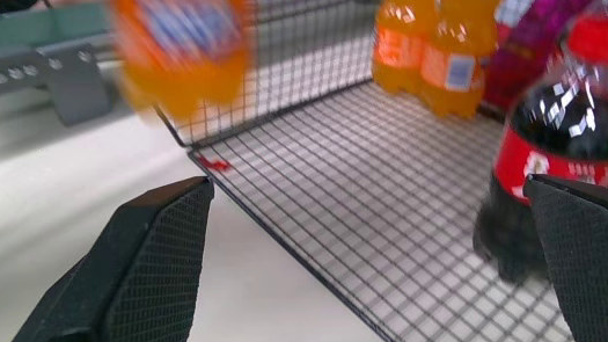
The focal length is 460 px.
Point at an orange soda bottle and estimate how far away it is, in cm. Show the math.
Position in the image: (462, 42)
Edges: (440, 16), (495, 30)
Apparent span = √((495 − 440)² + (30 − 16)²) = 57 px
Physical span ≈ 4.9 cm
Depth = focal length × physical span ÷ apparent span = 460 × 4.9 ÷ 57 = 39.5 cm
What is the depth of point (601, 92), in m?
0.22
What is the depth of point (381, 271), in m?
0.28
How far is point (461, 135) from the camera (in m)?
0.41
